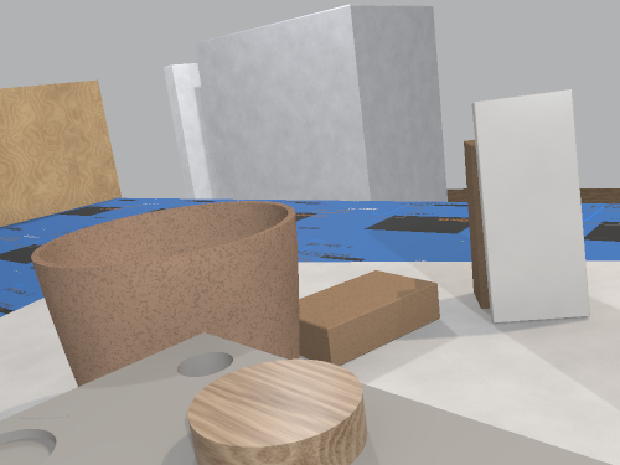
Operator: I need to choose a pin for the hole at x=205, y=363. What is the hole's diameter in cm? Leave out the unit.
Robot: 2.1
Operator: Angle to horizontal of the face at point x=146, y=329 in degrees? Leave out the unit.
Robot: 84
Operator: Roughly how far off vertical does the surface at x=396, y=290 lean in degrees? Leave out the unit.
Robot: 90
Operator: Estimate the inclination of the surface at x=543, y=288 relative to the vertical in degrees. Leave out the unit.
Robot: 11
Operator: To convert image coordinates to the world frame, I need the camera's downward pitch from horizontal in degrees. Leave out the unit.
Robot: 13
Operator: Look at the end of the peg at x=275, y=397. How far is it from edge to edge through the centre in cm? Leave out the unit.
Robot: 4.8
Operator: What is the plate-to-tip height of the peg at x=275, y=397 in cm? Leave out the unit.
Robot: 1.3
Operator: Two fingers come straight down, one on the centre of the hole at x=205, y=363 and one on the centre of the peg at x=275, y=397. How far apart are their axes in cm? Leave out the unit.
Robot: 6.3
